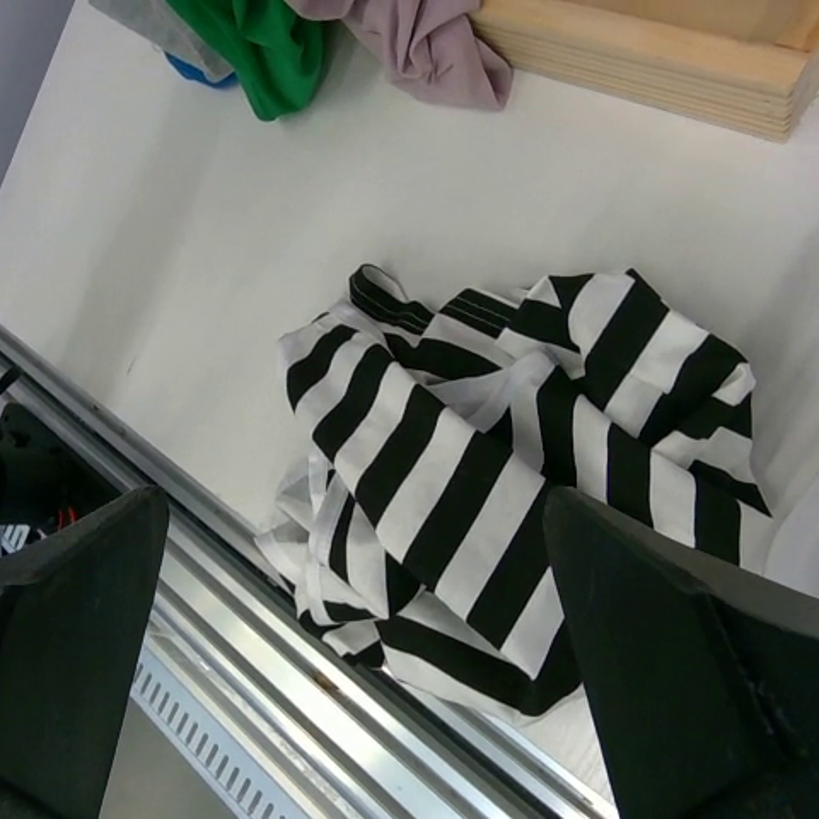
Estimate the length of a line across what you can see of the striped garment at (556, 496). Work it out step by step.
Real span ~ 25.8 cm
Endpoints: (281, 492), (762, 499)
Span in the image = sqrt((762 - 281)**2 + (499 - 492)**2) = 481 px
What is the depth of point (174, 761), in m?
0.468
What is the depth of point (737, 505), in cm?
28.4
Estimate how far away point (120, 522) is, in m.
0.124
